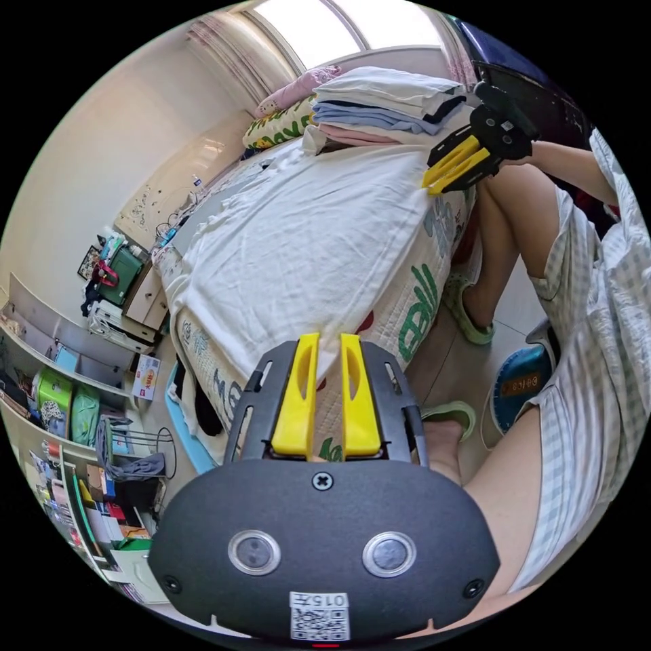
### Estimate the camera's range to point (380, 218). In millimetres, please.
That's 201 mm.

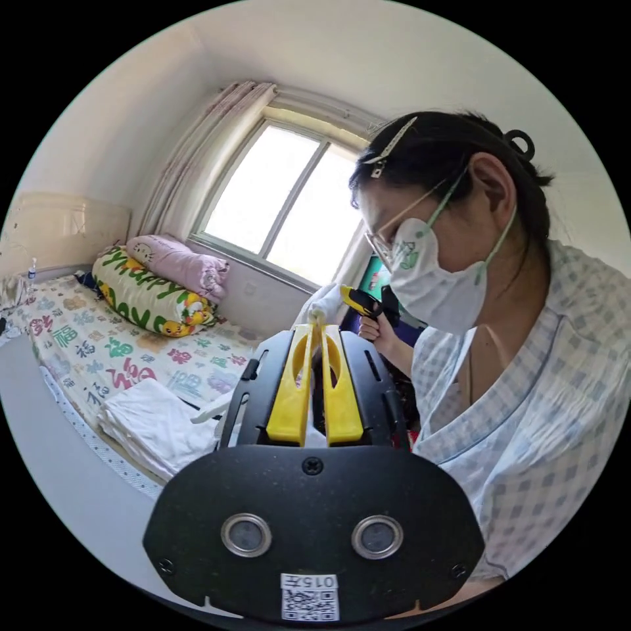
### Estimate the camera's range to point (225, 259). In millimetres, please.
That's 1281 mm.

